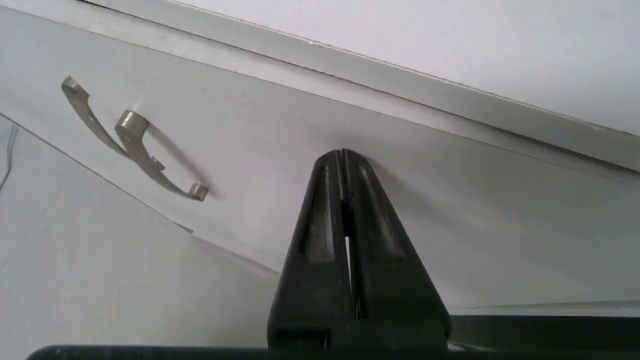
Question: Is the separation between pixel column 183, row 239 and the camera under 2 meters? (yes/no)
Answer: Yes

